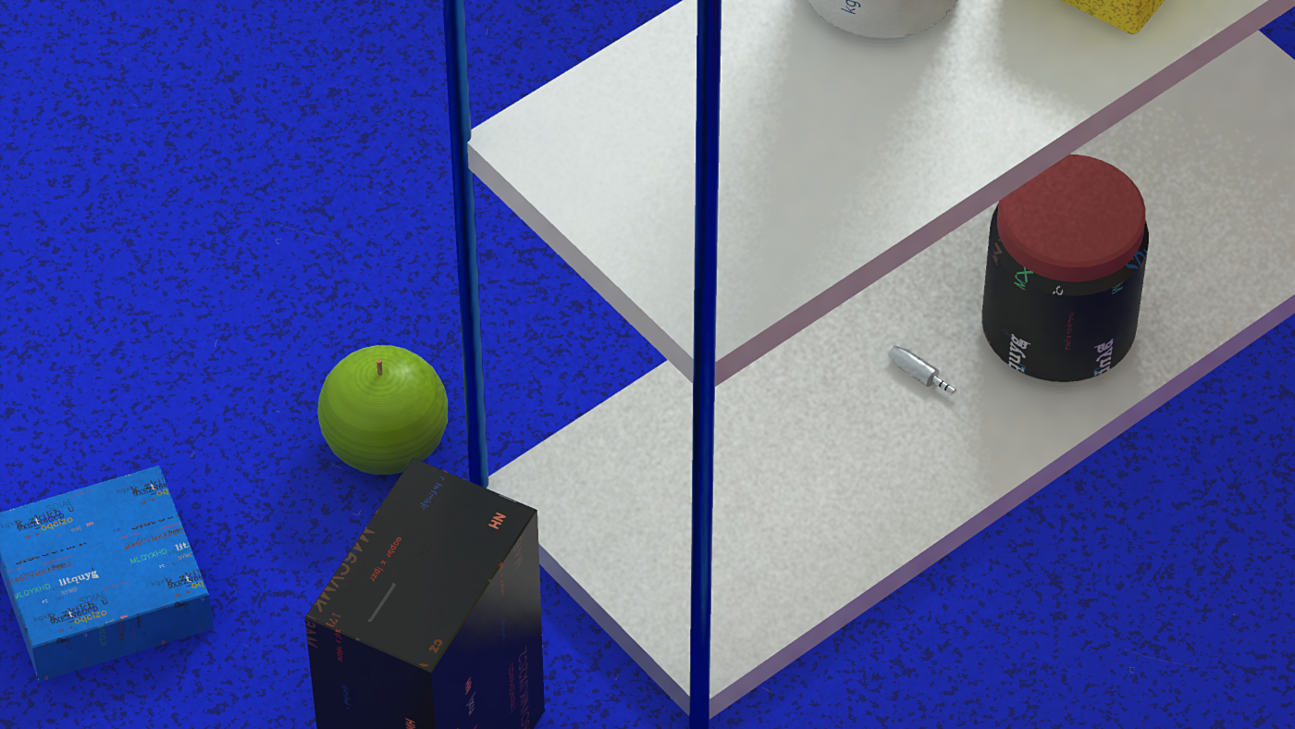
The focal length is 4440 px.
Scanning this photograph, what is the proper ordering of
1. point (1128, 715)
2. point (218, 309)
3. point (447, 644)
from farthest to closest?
1. point (218, 309)
2. point (1128, 715)
3. point (447, 644)

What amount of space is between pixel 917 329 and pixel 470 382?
0.257 metres

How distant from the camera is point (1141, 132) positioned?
7.613ft

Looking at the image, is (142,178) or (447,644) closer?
(447,644)

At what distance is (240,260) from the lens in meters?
2.292

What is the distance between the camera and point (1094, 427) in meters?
2.203

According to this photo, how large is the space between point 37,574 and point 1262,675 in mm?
590

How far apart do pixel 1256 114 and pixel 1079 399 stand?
214 mm

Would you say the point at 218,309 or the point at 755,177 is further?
the point at 218,309

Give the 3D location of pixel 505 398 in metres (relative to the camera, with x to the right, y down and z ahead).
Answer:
(-0.071, 0.017, 2.237)

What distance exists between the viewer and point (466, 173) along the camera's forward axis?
78.33 inches

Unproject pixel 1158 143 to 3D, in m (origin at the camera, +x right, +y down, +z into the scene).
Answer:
(0.266, -0.115, 2.316)

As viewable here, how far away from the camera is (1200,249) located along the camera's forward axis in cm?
227.2

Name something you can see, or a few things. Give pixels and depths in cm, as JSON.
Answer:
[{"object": "box", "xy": [101, 574], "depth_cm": 213.4}]

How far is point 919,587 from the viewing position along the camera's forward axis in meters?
2.166

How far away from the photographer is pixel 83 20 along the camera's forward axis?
239.3cm

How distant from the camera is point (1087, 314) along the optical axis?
7.122 ft

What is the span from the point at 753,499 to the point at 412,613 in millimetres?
273
